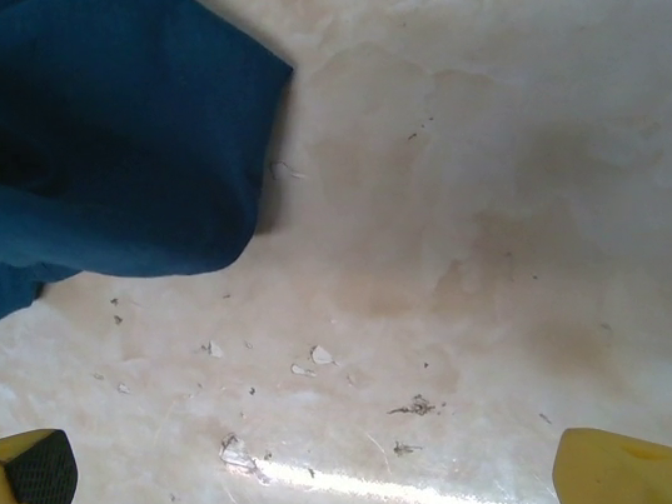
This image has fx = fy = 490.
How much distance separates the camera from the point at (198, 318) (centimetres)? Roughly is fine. 20 centimetres
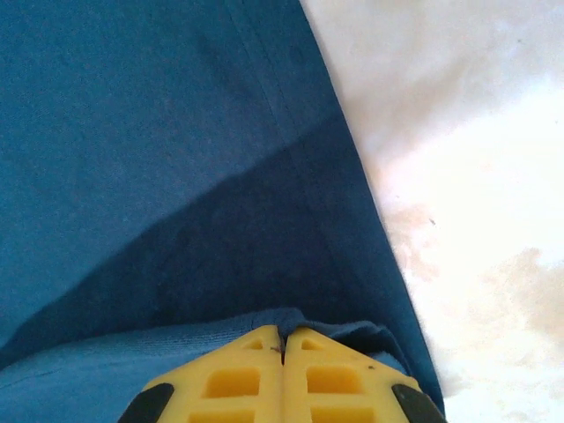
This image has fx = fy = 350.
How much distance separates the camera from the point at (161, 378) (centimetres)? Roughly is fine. 7 centimetres
